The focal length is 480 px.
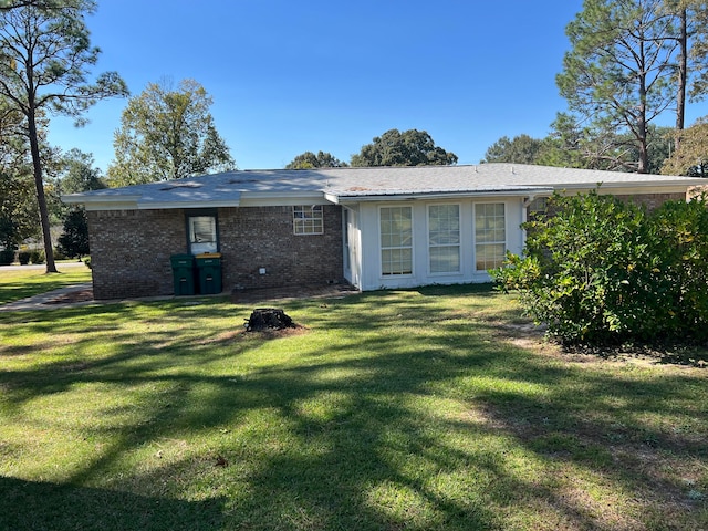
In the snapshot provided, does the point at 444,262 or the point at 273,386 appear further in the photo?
the point at 444,262

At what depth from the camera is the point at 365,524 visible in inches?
109

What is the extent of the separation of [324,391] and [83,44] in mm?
25668

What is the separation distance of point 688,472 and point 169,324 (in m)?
8.36

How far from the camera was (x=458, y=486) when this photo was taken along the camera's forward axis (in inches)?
122

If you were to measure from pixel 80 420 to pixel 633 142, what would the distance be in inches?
1095

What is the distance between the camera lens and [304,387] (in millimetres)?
5090

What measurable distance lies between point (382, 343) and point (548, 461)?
12.3ft

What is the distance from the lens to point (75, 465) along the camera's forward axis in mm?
3631

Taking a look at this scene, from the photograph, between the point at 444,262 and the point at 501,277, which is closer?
the point at 501,277

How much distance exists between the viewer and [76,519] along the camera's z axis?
2.96 meters

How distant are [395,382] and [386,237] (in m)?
7.46

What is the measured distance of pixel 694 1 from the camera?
20797mm

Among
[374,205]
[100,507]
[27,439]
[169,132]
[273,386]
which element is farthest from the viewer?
[169,132]

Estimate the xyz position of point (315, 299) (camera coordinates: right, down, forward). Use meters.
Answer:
(-0.92, 0.81, 11.41)

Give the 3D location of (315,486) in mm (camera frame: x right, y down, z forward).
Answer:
(-256, 1479, 3186)

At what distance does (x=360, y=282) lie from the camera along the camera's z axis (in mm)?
12312

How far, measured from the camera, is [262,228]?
45.3ft

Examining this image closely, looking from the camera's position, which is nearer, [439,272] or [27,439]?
[27,439]

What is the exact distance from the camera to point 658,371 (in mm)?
5234

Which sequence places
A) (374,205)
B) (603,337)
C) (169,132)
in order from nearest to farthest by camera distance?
(603,337) → (374,205) → (169,132)

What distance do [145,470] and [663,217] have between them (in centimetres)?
645

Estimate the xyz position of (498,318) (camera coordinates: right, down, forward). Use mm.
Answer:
(2538, 924, 8359)
